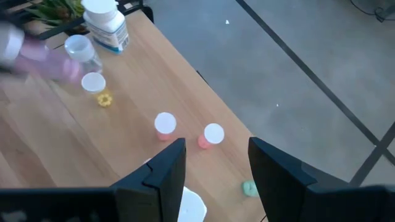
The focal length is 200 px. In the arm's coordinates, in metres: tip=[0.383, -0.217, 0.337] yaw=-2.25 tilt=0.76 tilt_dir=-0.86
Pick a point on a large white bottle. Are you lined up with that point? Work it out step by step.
Large white bottle: pixel (106, 24)
Going straight down, the gripper lands at: (185, 174)
Gap right in the image ~ -0.123 m
Gap up in the image ~ 0.190 m
Image right, in the arm's axes = (cos(yaw), sin(yaw)) = (cos(-2.25), sin(-2.25)) = (-0.628, -0.778)
Image up, in the arm's axes = (-sin(yaw), cos(yaw)) = (0.778, -0.628)
Move = gap right * image right + gap up * image up = -0.123 * (-0.628, -0.778) + 0.190 * (0.778, -0.628) = (0.225, -0.024) m
Goal = tip + move = (0.383, -0.217) + (0.225, -0.024) = (0.608, -0.241) m
Length of the move = sqrt(0.225**2 + (-0.024)**2) = 0.226 m
Lined up (within 0.02 m)? 0.226 >= 0.02, so no
